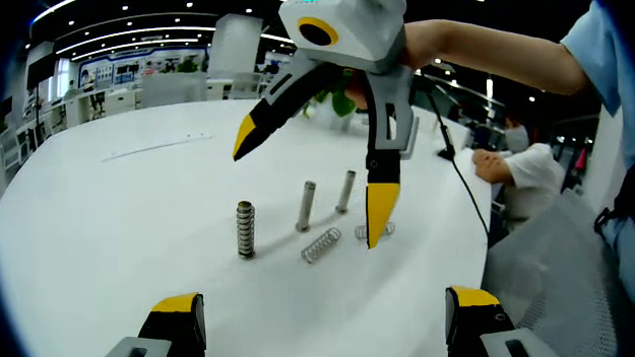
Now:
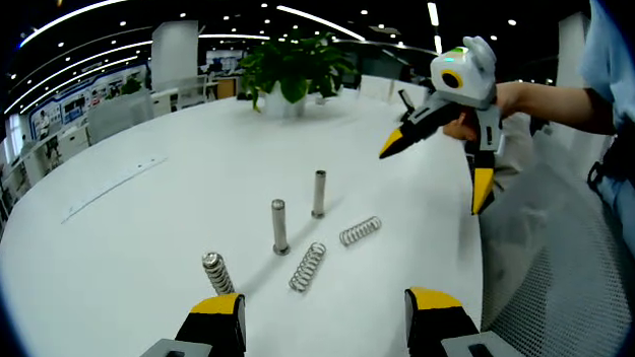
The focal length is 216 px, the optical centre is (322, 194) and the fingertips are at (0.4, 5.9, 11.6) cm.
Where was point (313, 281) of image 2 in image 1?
[322, 258]
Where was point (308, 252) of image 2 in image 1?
[325, 234]
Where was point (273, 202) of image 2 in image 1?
[306, 183]
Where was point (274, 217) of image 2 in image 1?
[304, 196]
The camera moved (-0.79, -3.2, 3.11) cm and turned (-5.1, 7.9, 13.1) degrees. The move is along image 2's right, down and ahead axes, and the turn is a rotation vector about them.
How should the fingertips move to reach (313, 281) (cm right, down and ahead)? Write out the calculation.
Same point in image 1: (322, 258)
Lens distortion: too large to triangulate
Estimated depth ~ 18.5 cm
Right of the camera ~ -0.8 cm
Down from the camera ~ 7.9 cm
Offset = (right, down, depth) - fingertips = (-0.8, 7.9, 18.5) - (0.4, 5.9, 11.6) = (-1.2, 2.0, 6.9) cm
Would closing now pinch that exact spot? no
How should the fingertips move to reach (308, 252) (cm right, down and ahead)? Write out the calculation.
Same point in image 1: (325, 234)
Lens distortion: small
Corrected for the turn = (325, 234) rotated by (5.1, -7.9, -13.1) degrees = (302, 216)
Disparity in y = 216 - 252 = -36 px
Pixels from centre = 216 - 194 = 22 px
Depth = (focal length * move down - pixels from centre * move ahead) / disparity = (216 * (-3.2) - 22 * 3.11) / (-36) = (-691.2 - 68.42) / (-36) = -759.62 / (-36) = 21.1 cm
Right of the camera = (x - centre x) * depth / focal length = (308 - 322) * 21.1 / 216 = -1.4 cm
Down from the camera = (y - centre y) * depth / focal length = (252 - 194) * 21.1 / 216 = 5.7 cm
Offset = (right, down, depth) - fingertips = (-1.4, 5.7, 21.1) - (0.4, 5.9, 11.6) = (-1.8, -0.2, 9.5) cm
Would closing now pinch that exact spot? no
